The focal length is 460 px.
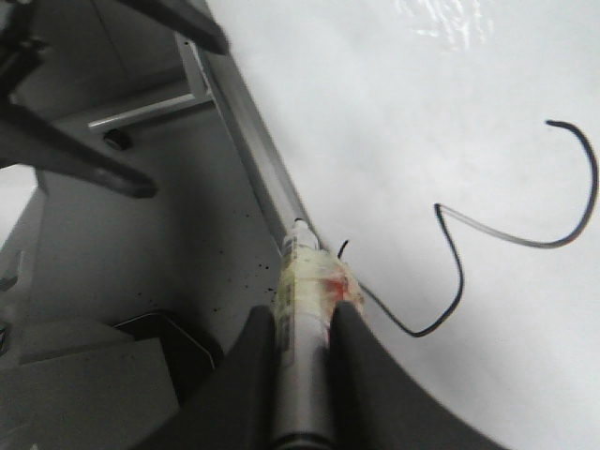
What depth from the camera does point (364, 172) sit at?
0.258 metres

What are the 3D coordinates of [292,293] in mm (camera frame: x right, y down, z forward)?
(-3, 20, 118)

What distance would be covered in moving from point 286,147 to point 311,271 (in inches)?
6.42

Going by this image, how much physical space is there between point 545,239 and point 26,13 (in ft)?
0.805

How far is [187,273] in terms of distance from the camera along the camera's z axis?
1074mm

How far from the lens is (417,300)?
24.4 cm

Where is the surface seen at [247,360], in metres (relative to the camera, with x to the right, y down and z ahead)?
(-0.010, 0.027, 0.086)

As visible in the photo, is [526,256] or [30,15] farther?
[526,256]

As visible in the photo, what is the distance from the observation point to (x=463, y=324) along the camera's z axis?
0.767ft

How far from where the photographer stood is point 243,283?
1052mm

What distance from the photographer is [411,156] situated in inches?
9.81

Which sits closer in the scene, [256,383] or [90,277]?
[256,383]

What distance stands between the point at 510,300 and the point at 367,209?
84mm

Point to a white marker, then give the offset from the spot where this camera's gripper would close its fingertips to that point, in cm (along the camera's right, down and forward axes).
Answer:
(302, 282), offset (-0.1, -1.3, 0.7)

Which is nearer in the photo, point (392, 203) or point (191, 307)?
point (392, 203)

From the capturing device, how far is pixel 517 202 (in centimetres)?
22.8

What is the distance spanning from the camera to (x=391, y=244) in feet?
0.818

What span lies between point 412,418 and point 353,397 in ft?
0.038
